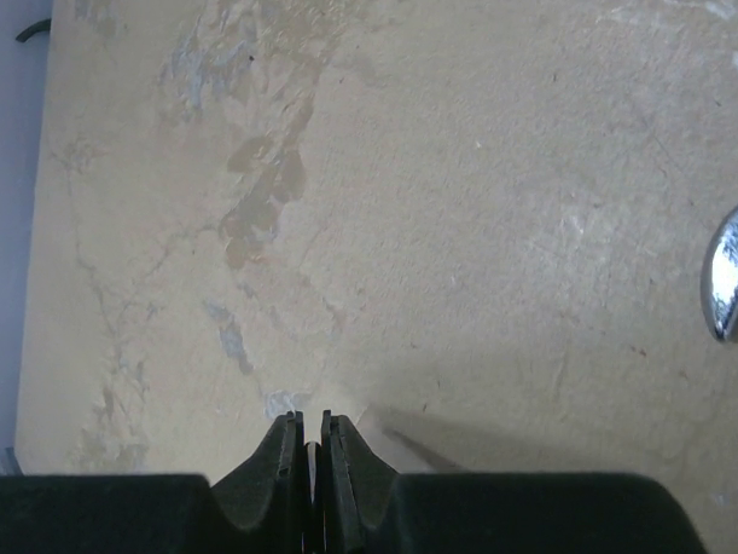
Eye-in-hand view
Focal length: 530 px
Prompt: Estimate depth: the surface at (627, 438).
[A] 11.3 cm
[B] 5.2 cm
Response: A

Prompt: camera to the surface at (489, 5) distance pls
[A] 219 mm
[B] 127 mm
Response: B

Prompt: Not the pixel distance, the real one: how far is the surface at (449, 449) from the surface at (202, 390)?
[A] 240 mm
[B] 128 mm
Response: B

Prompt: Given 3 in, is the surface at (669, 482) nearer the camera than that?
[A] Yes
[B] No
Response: B

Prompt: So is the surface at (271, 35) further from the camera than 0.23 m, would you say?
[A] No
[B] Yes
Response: A

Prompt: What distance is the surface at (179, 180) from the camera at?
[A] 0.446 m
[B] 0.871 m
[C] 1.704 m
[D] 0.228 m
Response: D

